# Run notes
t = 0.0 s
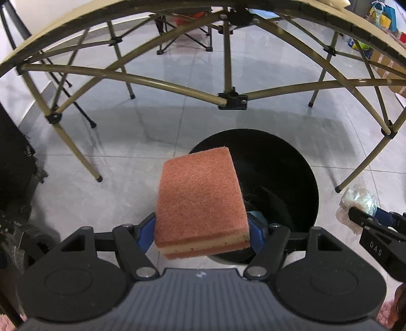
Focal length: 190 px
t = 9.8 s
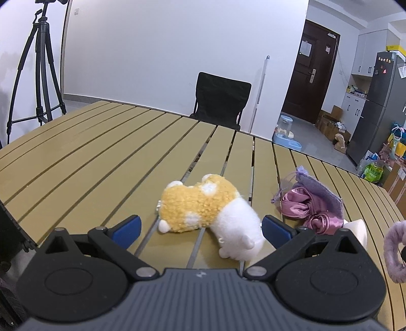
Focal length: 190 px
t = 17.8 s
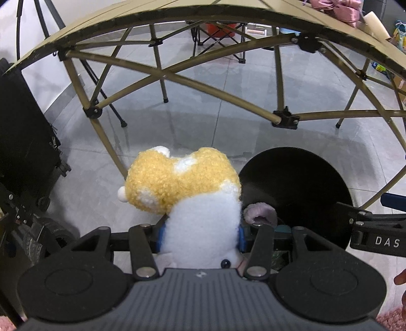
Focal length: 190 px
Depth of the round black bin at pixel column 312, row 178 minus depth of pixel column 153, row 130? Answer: -15.9 in
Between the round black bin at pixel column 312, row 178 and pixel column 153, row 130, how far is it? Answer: 24.1 in
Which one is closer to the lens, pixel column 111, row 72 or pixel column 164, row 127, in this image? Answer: pixel column 164, row 127
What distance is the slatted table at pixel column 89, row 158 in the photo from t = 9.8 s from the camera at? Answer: 12.8 in
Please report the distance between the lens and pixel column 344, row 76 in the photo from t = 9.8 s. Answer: 110.1 in
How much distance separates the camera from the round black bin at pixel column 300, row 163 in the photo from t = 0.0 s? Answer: 11.5 in
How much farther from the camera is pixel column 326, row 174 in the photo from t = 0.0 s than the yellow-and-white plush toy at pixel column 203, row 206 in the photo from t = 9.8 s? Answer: 14.1 in
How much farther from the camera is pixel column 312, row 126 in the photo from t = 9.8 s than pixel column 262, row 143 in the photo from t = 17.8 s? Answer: 106.3 in
